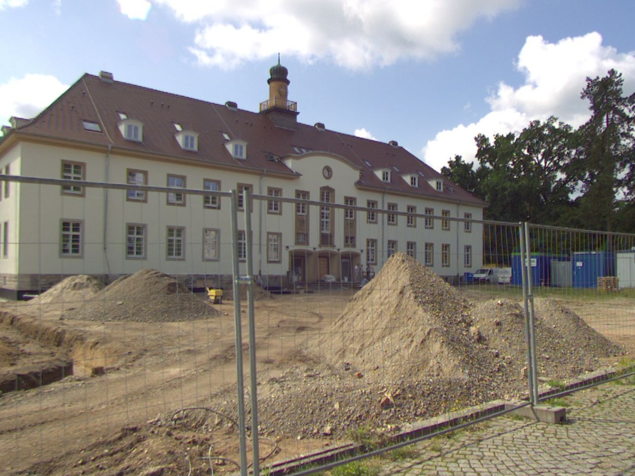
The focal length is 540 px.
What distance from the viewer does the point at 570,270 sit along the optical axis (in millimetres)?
44008

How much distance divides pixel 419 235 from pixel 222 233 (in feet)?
78.0

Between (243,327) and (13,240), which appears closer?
(243,327)

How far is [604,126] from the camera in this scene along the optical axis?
61.0 m

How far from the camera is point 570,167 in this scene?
2900 inches

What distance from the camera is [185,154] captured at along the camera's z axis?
135ft

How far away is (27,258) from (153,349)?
25.1 m

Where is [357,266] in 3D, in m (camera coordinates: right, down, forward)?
(3.68, 2.56, 50.16)

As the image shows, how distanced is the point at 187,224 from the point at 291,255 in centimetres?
998

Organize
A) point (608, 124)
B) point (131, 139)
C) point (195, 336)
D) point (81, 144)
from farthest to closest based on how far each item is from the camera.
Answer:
point (608, 124)
point (131, 139)
point (81, 144)
point (195, 336)

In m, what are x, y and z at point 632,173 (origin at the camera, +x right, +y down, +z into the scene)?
(33.88, -6.64, 57.80)

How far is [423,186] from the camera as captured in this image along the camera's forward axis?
59.9m

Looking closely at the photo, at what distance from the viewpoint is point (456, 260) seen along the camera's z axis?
2433 inches

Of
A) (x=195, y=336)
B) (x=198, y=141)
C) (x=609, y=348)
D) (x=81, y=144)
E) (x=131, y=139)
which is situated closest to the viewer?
(x=609, y=348)

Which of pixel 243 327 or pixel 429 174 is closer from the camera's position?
pixel 243 327

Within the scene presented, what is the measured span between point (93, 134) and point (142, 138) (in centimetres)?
359

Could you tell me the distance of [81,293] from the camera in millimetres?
26676

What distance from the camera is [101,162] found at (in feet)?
122

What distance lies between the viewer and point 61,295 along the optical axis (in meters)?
26.7

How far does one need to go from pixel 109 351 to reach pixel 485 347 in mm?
9652

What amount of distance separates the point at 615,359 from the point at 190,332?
475 inches

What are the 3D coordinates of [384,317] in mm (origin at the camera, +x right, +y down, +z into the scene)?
(1335, 1524, 10705)

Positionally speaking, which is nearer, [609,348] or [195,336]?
[609,348]
